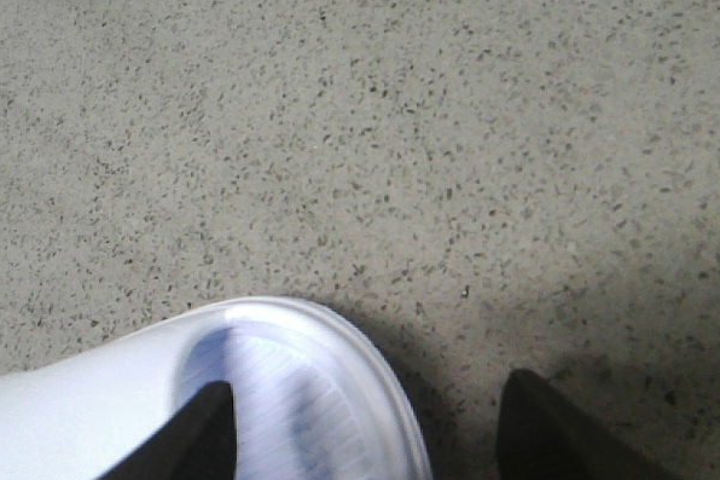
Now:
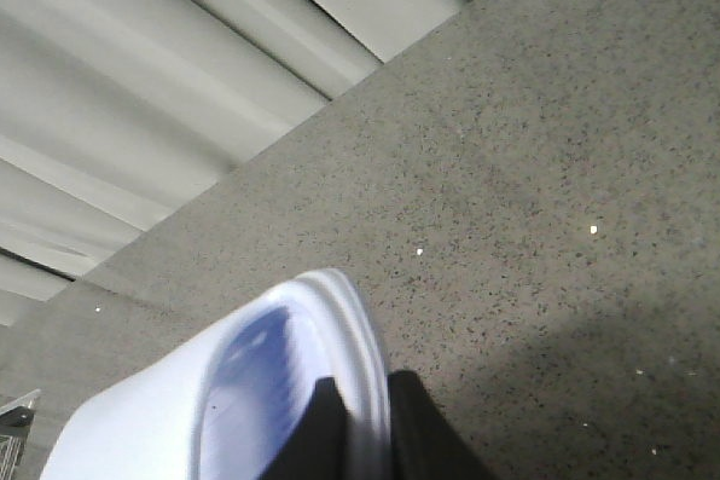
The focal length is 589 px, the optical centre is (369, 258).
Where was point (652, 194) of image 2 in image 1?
[195, 224]
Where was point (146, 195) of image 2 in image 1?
out of view
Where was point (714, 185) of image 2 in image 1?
[267, 211]
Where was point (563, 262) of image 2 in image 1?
[71, 337]
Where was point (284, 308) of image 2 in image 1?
moved
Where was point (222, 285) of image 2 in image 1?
out of view
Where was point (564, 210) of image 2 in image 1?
[87, 251]
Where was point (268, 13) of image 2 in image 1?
out of view
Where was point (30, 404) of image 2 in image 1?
out of view
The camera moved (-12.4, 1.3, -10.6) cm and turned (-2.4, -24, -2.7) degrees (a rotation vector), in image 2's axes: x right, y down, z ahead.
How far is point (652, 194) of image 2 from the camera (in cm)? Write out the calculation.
Same point in image 1: (195, 224)
Lens distortion: small
Without the rotation = (195, 224) rotated by (2.4, 24, 2.7) degrees = (449, 198)
Parallax in x = 449 - 652 = -203 px
Pixels from centre = 449 - 369 = 80 px
Depth = (focal length * move right - pixels from centre * move ahead) / parallax = (589 * (-12.4) - 80 * (-10.6)) / (-203) = (-7303.6 - (-848)) / (-203) = -6455.6 / (-203) = 31.8 cm
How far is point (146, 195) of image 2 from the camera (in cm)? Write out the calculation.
Same point in image 1: out of view, so can't triangulate
Depth ≈ 76.8 cm
